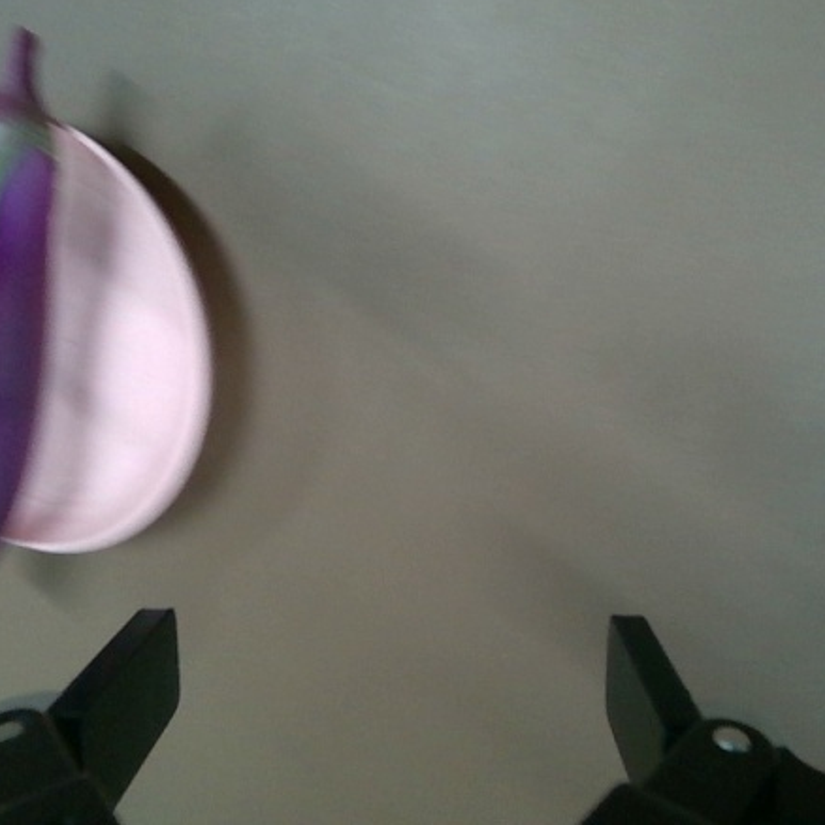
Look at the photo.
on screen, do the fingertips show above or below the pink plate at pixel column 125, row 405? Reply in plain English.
The fingertips appear below the pink plate at pixel column 125, row 405 in the 2D image.
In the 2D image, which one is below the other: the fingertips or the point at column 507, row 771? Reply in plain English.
In the 2D image, the point at column 507, row 771 is below the fingertips.
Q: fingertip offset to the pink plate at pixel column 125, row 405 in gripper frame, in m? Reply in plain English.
The pink plate at pixel column 125, row 405 is 0.128 metres left, 0.037 metres up and 0.160 metres forward.
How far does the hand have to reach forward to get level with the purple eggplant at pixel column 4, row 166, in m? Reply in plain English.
Still 0.086 metres.
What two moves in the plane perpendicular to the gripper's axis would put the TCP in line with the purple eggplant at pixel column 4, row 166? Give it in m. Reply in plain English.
Aligning the claw with the purple eggplant at pixel column 4, row 166 in the tool frame takes 0.133 metres left and 0.126 metres up.
